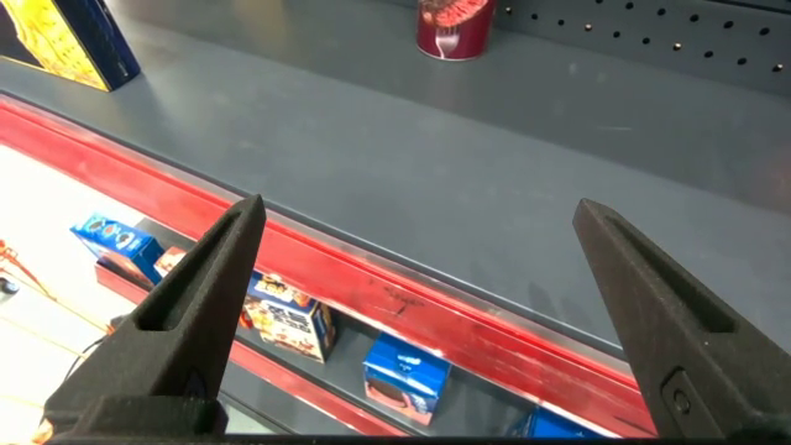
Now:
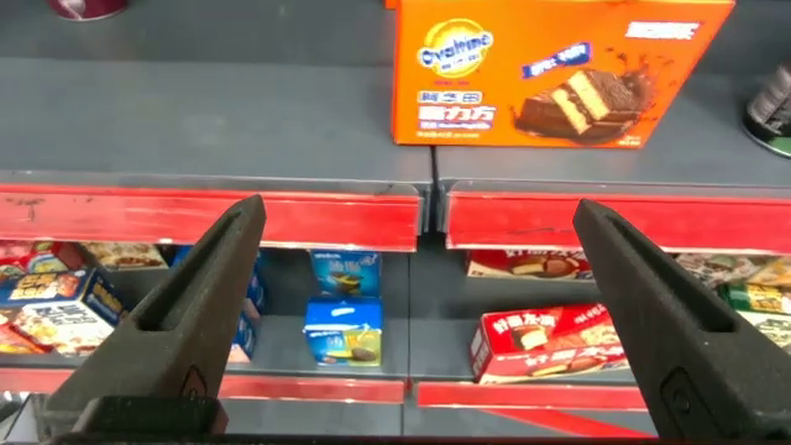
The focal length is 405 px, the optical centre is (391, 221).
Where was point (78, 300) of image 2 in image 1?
[308, 315]
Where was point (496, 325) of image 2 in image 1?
out of view
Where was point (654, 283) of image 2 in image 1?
on the gripper
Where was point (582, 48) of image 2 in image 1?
out of view
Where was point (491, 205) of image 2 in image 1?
out of view
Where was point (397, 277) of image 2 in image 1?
hidden
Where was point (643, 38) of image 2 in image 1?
out of view
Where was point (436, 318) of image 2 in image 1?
out of view
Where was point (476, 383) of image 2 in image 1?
out of view
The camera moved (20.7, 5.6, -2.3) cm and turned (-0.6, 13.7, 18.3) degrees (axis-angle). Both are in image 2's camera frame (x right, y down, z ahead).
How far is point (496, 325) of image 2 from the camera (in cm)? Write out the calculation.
In image 1: out of view, so can't triangulate
Depth by eye ≈ 52.6 cm
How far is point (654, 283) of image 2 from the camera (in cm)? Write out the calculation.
In image 1: it moves with the camera, so can't triangulate
Depth by eye ≈ 8.7 cm
